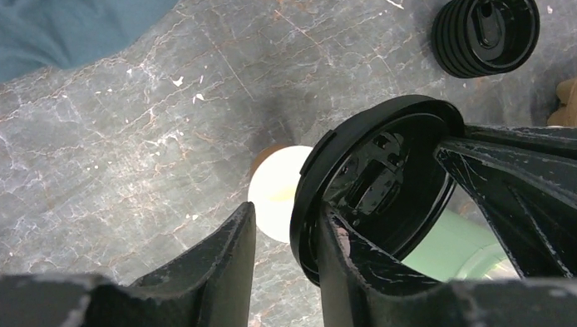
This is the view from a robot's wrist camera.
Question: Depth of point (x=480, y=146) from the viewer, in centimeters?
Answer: It's about 13.3 centimeters away.

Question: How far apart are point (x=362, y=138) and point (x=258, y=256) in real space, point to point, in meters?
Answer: I'd say 0.321 meters.

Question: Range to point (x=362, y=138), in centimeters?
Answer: Around 12.5 centimeters.

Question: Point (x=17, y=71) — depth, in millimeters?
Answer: 306 millimeters.

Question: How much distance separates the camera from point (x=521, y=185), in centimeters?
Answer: The depth is 12.0 centimeters.

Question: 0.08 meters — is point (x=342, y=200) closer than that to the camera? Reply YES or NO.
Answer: NO.

